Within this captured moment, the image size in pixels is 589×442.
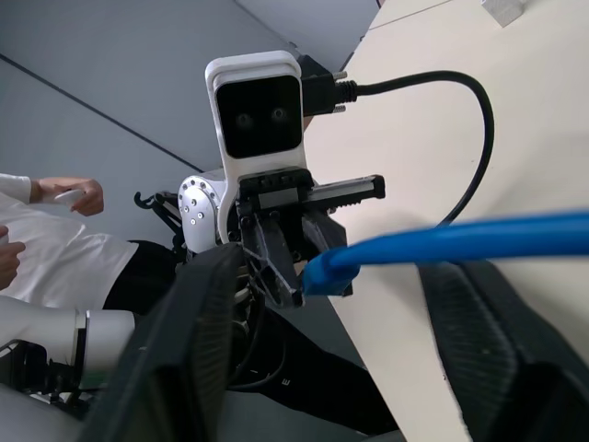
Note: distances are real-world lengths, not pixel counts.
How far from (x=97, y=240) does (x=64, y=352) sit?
660 mm

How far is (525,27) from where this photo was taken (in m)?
0.32

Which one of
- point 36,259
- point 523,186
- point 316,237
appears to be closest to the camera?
point 316,237

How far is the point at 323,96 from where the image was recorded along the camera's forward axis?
0.19 meters

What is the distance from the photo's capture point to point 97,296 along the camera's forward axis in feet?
2.78

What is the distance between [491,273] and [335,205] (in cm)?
11.6

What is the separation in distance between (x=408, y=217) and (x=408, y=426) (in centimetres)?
17.4

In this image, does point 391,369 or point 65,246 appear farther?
point 65,246

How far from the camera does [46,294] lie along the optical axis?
2.675 feet

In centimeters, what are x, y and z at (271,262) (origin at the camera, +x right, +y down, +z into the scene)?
(-0.7, 1.6, 13.9)

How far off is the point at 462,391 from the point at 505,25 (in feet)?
1.28

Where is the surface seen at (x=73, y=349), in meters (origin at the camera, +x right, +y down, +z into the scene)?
(-0.186, 0.110, 0.308)

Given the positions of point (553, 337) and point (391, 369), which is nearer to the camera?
point (553, 337)

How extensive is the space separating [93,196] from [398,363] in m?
0.83

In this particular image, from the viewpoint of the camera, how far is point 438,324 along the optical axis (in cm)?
8.1

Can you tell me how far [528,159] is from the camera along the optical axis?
25.5 centimetres

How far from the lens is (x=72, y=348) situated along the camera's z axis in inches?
12.12

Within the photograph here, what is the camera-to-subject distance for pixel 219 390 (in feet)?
0.23

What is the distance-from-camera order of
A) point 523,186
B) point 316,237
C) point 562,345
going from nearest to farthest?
point 562,345 → point 316,237 → point 523,186

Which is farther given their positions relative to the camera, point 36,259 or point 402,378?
point 36,259

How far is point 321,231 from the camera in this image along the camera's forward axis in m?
0.15

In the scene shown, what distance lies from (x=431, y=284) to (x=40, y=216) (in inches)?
39.73

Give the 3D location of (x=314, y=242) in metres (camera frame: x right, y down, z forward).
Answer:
(0.011, 0.010, 0.166)
